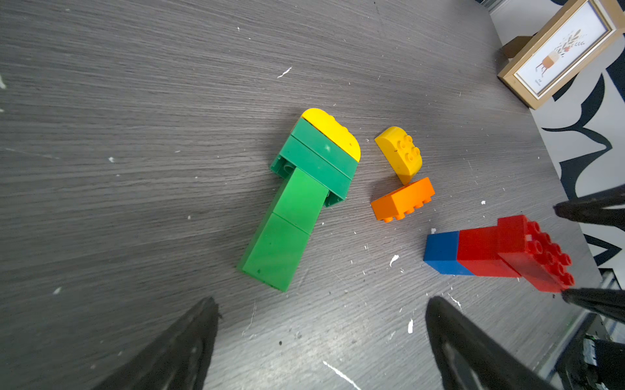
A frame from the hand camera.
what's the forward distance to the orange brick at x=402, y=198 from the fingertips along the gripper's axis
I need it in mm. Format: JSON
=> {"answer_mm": 118}
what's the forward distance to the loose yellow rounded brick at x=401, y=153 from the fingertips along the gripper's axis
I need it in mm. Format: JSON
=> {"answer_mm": 171}
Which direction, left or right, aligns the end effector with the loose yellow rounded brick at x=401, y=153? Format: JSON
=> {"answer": "right"}
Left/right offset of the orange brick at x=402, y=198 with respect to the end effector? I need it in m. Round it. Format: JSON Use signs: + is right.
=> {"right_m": 0.08}
